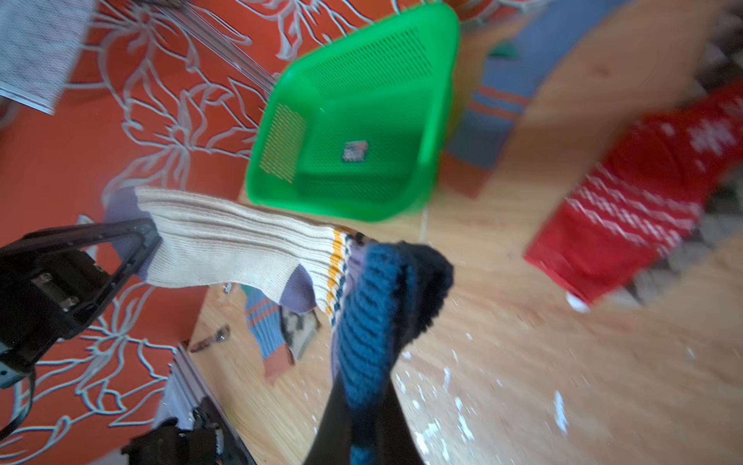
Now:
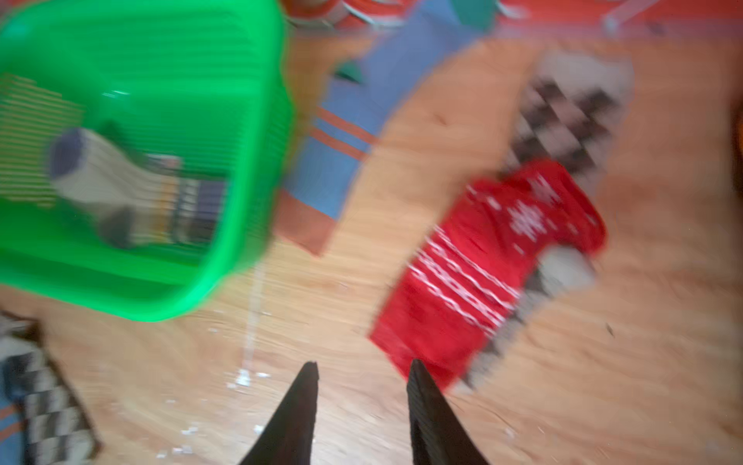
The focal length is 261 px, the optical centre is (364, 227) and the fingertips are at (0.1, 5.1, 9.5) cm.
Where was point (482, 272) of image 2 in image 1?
[651, 197]
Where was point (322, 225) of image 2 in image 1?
[479, 175]
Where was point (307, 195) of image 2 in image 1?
[466, 153]
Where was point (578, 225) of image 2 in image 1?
out of view
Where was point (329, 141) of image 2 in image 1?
[486, 110]
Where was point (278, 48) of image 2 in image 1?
[458, 42]
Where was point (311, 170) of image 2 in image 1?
[470, 134]
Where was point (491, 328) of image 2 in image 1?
[664, 245]
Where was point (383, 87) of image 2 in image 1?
[538, 56]
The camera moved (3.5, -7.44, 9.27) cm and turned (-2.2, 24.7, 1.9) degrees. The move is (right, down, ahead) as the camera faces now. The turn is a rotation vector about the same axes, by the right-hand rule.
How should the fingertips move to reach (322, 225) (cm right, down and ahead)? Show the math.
Match in image 1: (479, 175)
Lens distortion: small, but non-square pixels can throw off triangulation
Estimated depth ~ 26.0 cm
Right of the camera = (x - centre x) * depth / focal length = (322 - 364) * 26.0 / 261 = -4.2 cm
Down from the camera = (y - centre y) * depth / focal length = (225 - 227) * 26.0 / 261 = -0.2 cm
From the fingertips = (right, down, depth) - fingertips = (-4.2, -0.2, 26.0) - (0.1, 5.1, 9.5) = (-4.3, -5.3, 16.5) cm
Would closing now pinch that exact spot? no
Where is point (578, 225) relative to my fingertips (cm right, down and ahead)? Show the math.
Match in image 1: out of view, so can't triangulate
Estimated depth ~ 19.6 cm
Right of the camera = (x - centre x) * depth / focal length = (578 - 364) * 19.6 / 261 = 16.1 cm
Down from the camera = (y - centre y) * depth / focal length = (225 - 227) * 19.6 / 261 = -0.2 cm
From the fingertips = (right, down, depth) - fingertips = (16.1, -0.2, 19.6) - (0.1, 5.1, 9.5) = (16.0, -5.3, 10.1) cm
Would closing now pinch that exact spot? no
